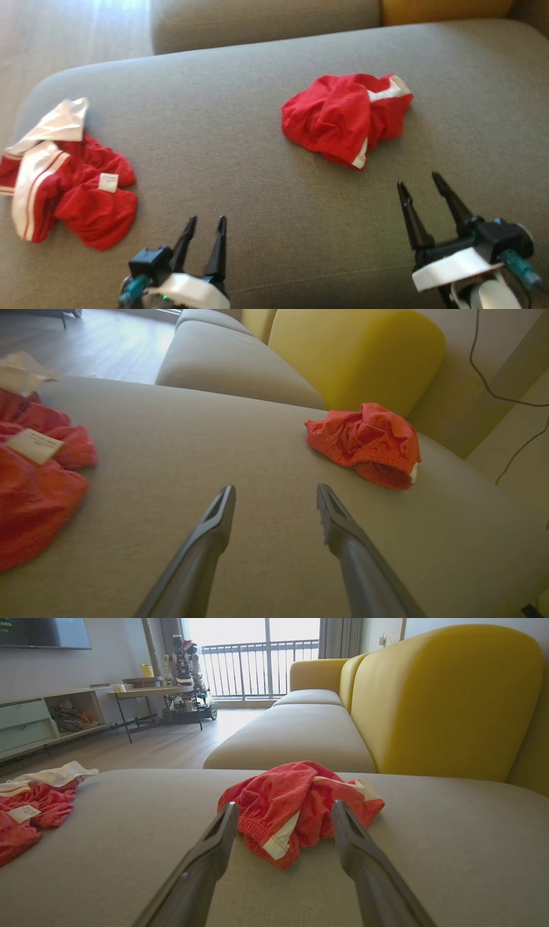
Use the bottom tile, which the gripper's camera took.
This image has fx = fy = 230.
Identify whichever of the yellow backrest at (440,693) and pixel (106,722) lies farther from the camera. Answer in a sentence. -> It would be pixel (106,722).
Is pixel (189,894) less than 0.1 feet from the camera? -> no
What's the range from the camera to pixel (114,733)? Report lengths in feet. Answer in a sentence. -> The depth is 8.6 feet.
From where this photo was taken, how far away is pixel (80,719)? Report lengths in feet. Tell me briefly. -> About 7.1 feet.
Of pixel (214,733) and pixel (491,854), is the latter farther from the camera? -> no
How far is pixel (232,646) from me, looking through this camera? Report lengths in feet. Tell me briefly. -> Approximately 11.9 feet.
